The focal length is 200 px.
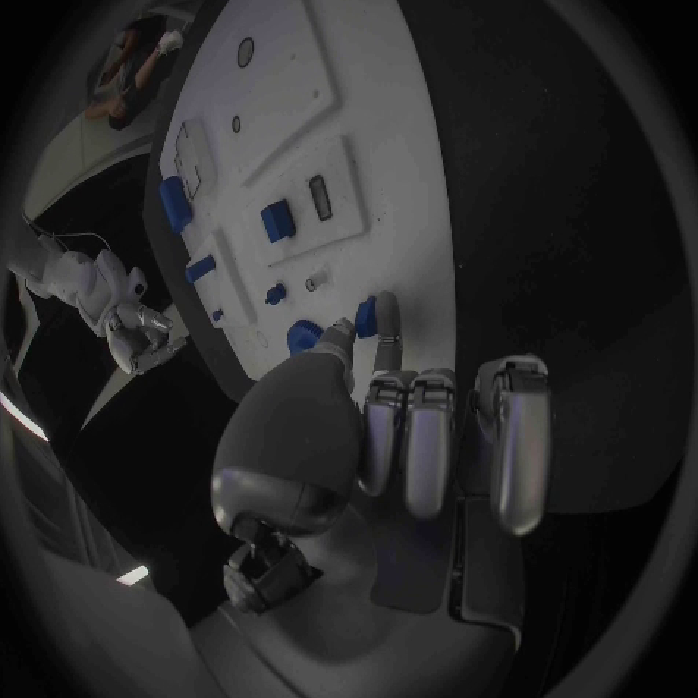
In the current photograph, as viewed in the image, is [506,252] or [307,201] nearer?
[506,252]

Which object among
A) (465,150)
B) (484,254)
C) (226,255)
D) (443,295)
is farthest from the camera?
(226,255)

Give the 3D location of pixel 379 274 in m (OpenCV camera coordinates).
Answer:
(0.021, -0.041, 0.134)

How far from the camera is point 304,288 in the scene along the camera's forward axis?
177 millimetres

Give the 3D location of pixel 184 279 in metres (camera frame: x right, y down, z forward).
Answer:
(-0.361, -0.122, 0.341)

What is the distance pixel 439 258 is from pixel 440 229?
0.014 meters

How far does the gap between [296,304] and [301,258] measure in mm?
43

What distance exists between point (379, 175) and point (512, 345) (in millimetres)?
124

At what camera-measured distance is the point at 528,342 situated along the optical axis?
10.2 cm

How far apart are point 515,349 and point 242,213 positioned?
239 millimetres

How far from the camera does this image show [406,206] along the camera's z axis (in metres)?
0.101

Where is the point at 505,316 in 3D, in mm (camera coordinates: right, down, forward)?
(100, -17, 105)

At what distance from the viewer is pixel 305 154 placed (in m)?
0.103

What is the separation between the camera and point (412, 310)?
134 millimetres

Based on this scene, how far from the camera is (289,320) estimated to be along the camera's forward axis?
0.213m

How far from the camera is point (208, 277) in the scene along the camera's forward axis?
0.237 meters

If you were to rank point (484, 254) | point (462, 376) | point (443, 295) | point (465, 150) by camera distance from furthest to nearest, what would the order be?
1. point (462, 376)
2. point (443, 295)
3. point (484, 254)
4. point (465, 150)

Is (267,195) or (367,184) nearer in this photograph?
(367,184)

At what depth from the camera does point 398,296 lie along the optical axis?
135mm

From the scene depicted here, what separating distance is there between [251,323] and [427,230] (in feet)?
0.730

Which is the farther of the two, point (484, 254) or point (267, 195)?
point (267, 195)

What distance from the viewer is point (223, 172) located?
148 mm

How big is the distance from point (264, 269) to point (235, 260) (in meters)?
0.054
